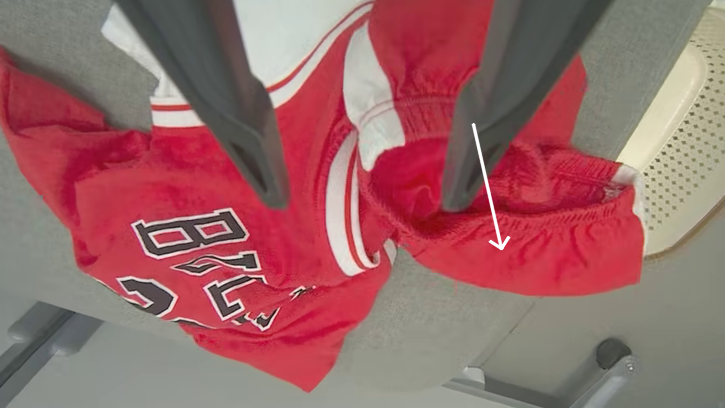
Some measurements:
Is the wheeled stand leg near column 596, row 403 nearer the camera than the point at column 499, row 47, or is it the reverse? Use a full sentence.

In the depth comparison of the wheeled stand leg near column 596, row 403 and the point at column 499, row 47, the closer one is the point at column 499, row 47.

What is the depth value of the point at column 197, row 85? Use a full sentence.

The range from the camera to the point at column 197, row 85 is 68 mm.

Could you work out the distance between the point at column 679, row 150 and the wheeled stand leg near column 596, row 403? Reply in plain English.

Straight-line distance, the point at column 679, row 150 to the wheeled stand leg near column 596, row 403: 542 mm.

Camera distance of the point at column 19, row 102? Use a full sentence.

From the viewpoint of this photo, the point at column 19, row 102 is 210 mm away.

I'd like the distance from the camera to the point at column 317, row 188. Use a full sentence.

The camera sees the point at column 317, row 188 at a depth of 212 mm.

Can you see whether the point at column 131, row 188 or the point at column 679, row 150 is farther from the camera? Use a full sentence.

Of the point at column 131, row 188 and the point at column 679, row 150, the one sitting further away is the point at column 679, row 150.

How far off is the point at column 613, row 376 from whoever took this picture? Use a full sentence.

The point at column 613, row 376 sits 772 mm from the camera.

